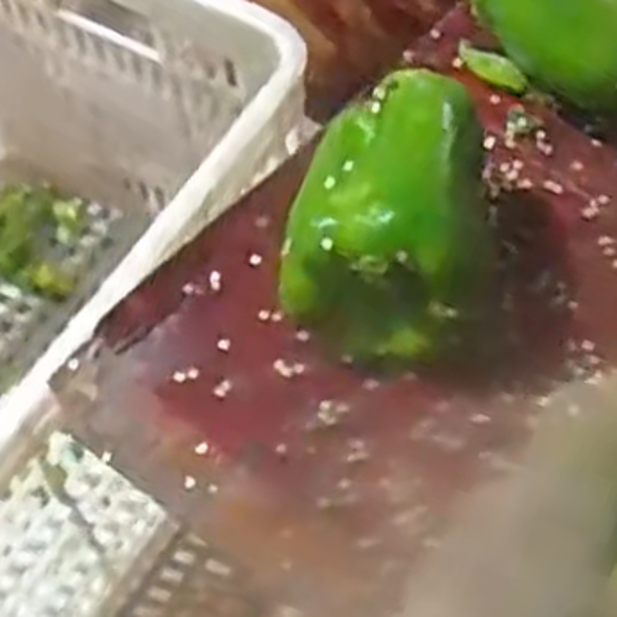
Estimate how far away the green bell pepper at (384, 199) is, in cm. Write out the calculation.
Endpoints: (396, 70), (396, 364)
Actual size ≈ 12.6 cm
Size in the image = 364 − 70 = 294 px
Focal length ≈ 1170 px
Depth = focal length × actual size / size in the image = 1170 × 12.6 / 294 = 50.1 cm
